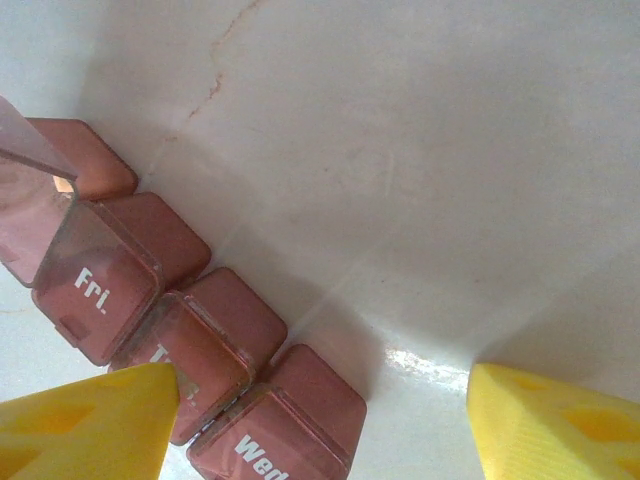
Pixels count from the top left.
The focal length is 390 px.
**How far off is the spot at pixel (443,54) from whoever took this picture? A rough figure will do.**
The camera is 7 centimeters from the spot at pixel (443,54).

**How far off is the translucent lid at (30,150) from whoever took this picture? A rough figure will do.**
The camera is 8 centimeters from the translucent lid at (30,150).

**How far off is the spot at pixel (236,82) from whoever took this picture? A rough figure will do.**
The camera is 9 centimeters from the spot at pixel (236,82).

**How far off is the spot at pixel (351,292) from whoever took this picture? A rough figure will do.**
The camera is 10 centimeters from the spot at pixel (351,292).

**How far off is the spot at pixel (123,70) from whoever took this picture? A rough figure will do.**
The camera is 10 centimeters from the spot at pixel (123,70).

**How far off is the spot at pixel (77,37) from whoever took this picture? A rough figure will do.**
The camera is 10 centimeters from the spot at pixel (77,37).

